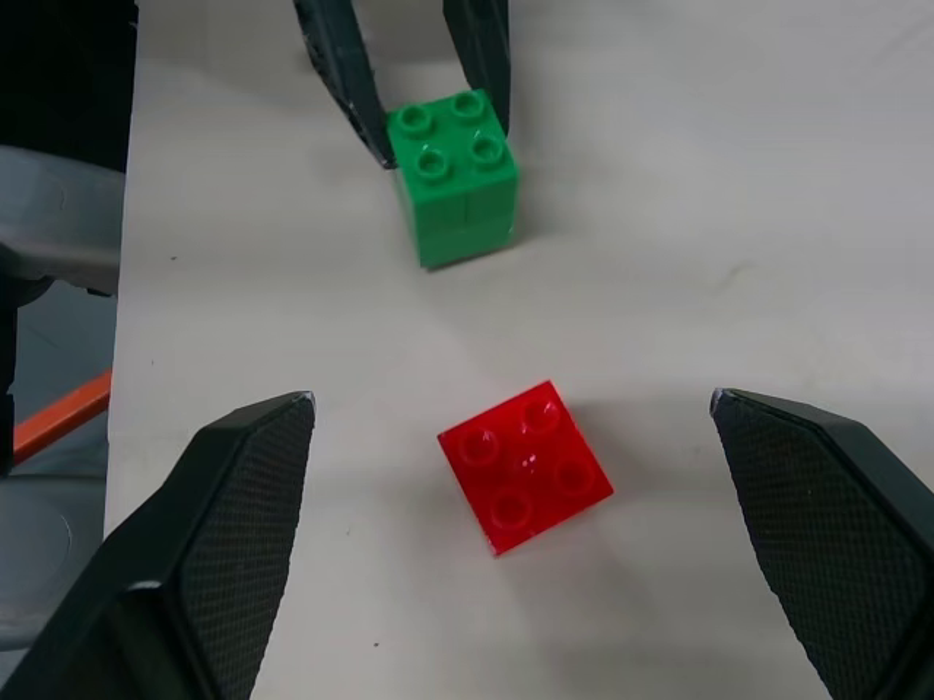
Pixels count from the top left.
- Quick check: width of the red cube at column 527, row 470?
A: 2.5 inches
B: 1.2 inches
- B
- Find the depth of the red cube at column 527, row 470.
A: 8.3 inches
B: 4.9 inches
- B
